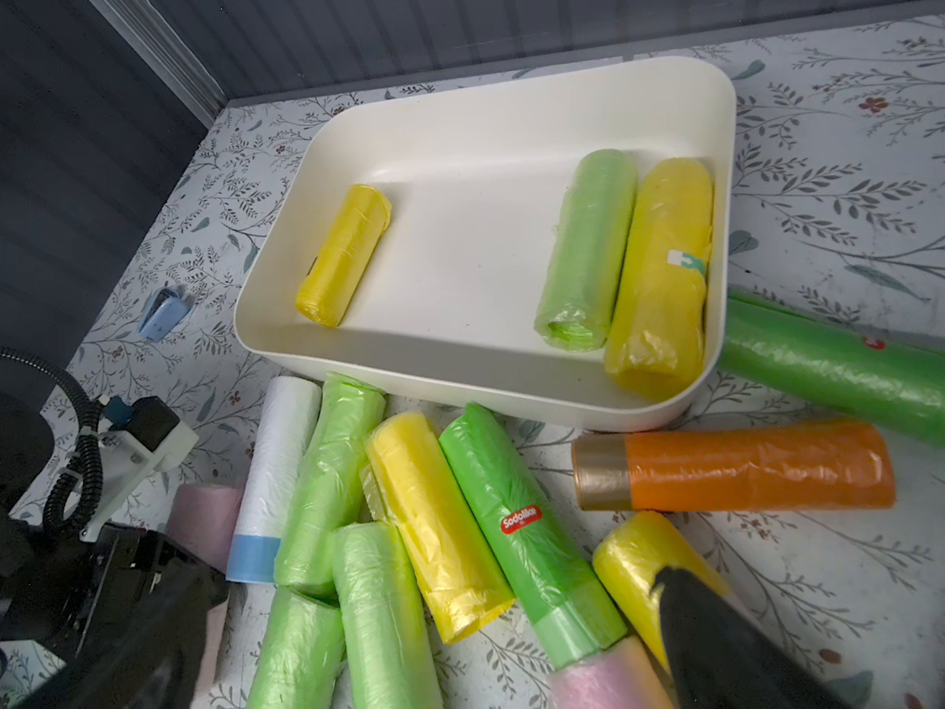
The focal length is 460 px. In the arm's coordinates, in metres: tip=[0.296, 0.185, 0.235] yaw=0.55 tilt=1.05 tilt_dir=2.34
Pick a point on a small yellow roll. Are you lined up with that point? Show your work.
Small yellow roll: at (345, 254)
Where the gripper would land if it went straight down: (565, 619)
Gap right in the image ≈ -0.159 m
Gap up in the image ≈ 0.272 m
Image right, in the arm's axes = (cos(yaw), sin(yaw)) = (cos(0.55), sin(0.55)) = (0.853, 0.523)
Image up, in the arm's axes = (-sin(yaw), cos(yaw)) = (-0.523, 0.853)
Move = gap right × image right + gap up × image up = -0.159 × (0.853, 0.523) + 0.272 × (-0.523, 0.853) = (-0.278, 0.149) m
New position = tip + move = (0.296, 0.185) + (-0.278, 0.149) = (0.018, 0.334) m
Distance to move = √((-0.278)² + 0.149²) = 0.315 m
Lined up (within 0.02 m)? 0.315 ≥ 0.02, so no
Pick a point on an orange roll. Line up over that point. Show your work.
Orange roll: at (743, 468)
Where the gripper would land if it went straight down: (565, 619)
Gap right in the image ≈ 0.101 m
Gap up in the image ≈ 0.064 m
Image right, in the arm's axes = (cos(yaw), sin(yaw)) = (cos(0.55), sin(0.55)) = (0.853, 0.523)
Image up, in the arm's axes = (-sin(yaw), cos(yaw)) = (-0.523, 0.853)
Move = gap right × image right + gap up × image up = 0.101 × (0.853, 0.523) + 0.064 × (-0.523, 0.853) = (0.053, 0.107) m
New position = tip + move = (0.296, 0.185) + (0.053, 0.107) = (0.349, 0.292) m
Distance to move = √(0.053² + 0.107²) = 0.119 m
Lined up already (within 0.02 m)? 0.119 ≥ 0.02, so no
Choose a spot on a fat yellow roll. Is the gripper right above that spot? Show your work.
Fat yellow roll: at (661, 275)
Where the gripper would land if it went straight down: (565, 619)
Gap right in the image ≈ 0.087 m
Gap up in the image ≈ 0.177 m
Image right, in the arm's axes = (cos(yaw), sin(yaw)) = (cos(0.55), sin(0.55)) = (0.853, 0.523)
Image up, in the arm's axes = (-sin(yaw), cos(yaw)) = (-0.523, 0.853)
Move = gap right × image right + gap up × image up = 0.087 × (0.853, 0.523) + 0.177 × (-0.523, 0.853) = (-0.018, 0.196) m
New position = tip + move = (0.296, 0.185) + (-0.018, 0.196) = (0.278, 0.381) m
Distance to move = √((-0.018)² + 0.196²) = 0.197 m
Lined up (within 0.02 m)? 0.197 ≥ 0.02, so no
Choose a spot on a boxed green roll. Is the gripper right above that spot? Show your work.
Boxed green roll: at (589, 247)
Where the gripper would land if it went straight down: (565, 619)
Gap right in the image ≈ 0.048 m
Gap up in the image ≈ 0.211 m
Image right, in the arm's axes = (cos(yaw), sin(yaw)) = (cos(0.55), sin(0.55)) = (0.853, 0.523)
Image up, in the arm's axes = (-sin(yaw), cos(yaw)) = (-0.523, 0.853)
Move = gap right × image right + gap up × image up = 0.048 × (0.853, 0.523) + 0.211 × (-0.523, 0.853) = (-0.069, 0.205) m
New position = tip + move = (0.296, 0.185) + (-0.069, 0.205) = (0.227, 0.390) m
Distance to move = √((-0.069)² + 0.205²) = 0.216 m
Lined up (within 0.02 m)? 0.216 ≥ 0.02, so no
